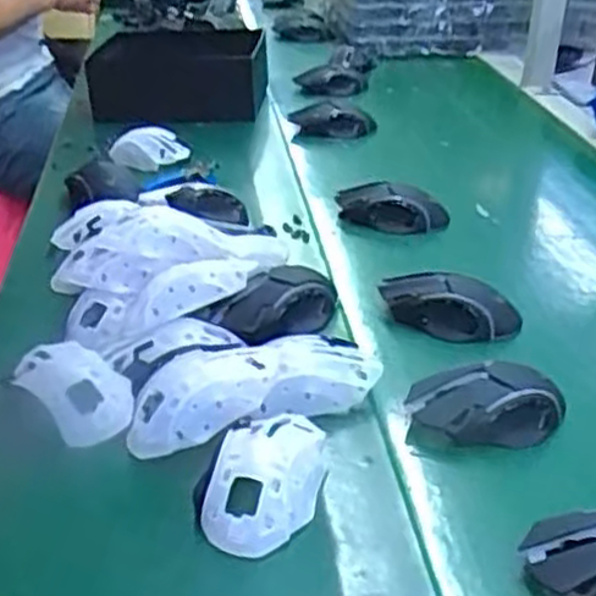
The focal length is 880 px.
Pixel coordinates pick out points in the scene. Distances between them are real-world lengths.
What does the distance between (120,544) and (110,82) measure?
0.853m

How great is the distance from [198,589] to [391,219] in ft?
1.665

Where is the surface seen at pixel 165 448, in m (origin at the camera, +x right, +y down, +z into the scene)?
(-0.086, 0.098, 0.571)

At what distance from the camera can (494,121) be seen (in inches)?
51.77

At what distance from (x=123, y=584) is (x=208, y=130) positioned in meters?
0.743

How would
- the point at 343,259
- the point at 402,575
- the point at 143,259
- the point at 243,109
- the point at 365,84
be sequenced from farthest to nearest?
1. the point at 365,84
2. the point at 243,109
3. the point at 343,259
4. the point at 143,259
5. the point at 402,575

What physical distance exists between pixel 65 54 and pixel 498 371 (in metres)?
1.460

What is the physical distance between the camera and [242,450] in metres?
0.526

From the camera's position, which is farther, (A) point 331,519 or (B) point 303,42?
(B) point 303,42

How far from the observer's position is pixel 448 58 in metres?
1.542

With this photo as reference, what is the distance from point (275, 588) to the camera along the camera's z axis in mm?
489

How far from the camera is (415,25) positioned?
1526 mm

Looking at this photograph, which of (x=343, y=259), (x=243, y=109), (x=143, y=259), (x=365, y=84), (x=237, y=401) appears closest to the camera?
(x=237, y=401)

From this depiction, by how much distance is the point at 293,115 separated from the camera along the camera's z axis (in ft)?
3.781

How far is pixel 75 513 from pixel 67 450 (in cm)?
5.3

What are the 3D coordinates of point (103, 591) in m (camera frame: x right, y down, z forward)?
(-0.107, 0.162, 0.482)

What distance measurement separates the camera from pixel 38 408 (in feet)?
1.924

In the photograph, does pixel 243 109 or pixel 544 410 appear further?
pixel 243 109

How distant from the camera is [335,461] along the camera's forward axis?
0.567 m

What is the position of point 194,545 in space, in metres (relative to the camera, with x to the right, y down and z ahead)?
(-0.061, 0.146, 0.518)

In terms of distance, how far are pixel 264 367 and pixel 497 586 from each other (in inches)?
8.33

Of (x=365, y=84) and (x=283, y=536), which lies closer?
(x=283, y=536)

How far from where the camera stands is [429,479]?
22.06 inches
